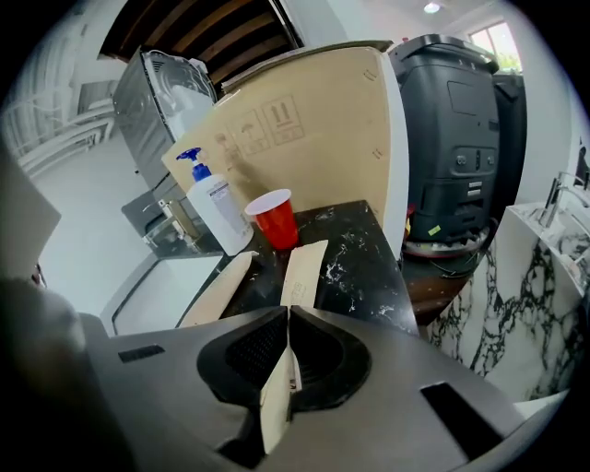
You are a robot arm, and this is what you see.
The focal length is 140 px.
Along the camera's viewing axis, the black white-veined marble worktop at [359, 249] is 17.4 cm out.
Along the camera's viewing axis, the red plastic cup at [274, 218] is 18.8 cm out.
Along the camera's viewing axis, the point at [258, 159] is 23.3 cm out.
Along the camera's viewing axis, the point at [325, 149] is 20.6 cm out.
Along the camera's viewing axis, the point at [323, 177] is 24.2 cm out.
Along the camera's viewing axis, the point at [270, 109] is 16.8 cm out.
